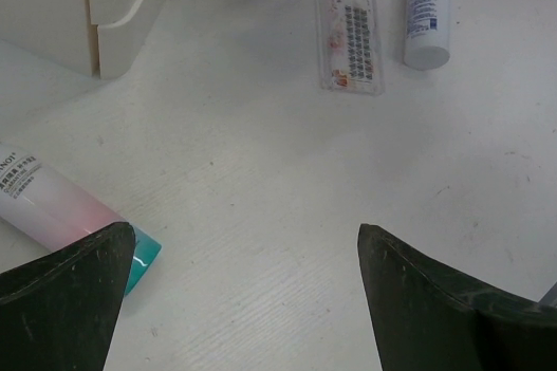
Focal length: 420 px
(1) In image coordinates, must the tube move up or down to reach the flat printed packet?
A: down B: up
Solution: B
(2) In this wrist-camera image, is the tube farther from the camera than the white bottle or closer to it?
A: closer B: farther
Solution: A
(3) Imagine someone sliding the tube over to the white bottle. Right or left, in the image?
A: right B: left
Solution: A
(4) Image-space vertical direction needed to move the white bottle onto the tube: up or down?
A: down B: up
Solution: A
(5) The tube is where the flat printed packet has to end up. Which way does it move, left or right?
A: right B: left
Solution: B
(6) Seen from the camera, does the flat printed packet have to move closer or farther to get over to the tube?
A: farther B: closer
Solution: B
